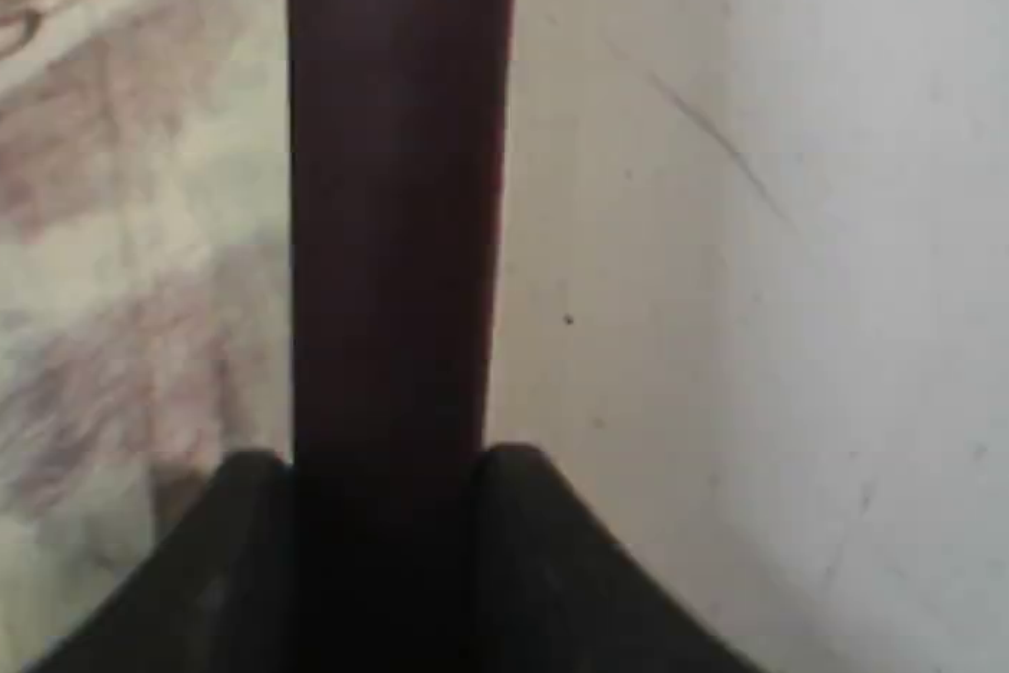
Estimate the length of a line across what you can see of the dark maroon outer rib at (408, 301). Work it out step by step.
Real span: about 1.5 cm
Edges: (293, 301), (490, 301)
Apparent span = 490 - 293 = 197 px
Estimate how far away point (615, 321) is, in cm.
13.8
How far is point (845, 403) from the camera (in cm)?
12.9
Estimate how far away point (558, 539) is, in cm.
9.4
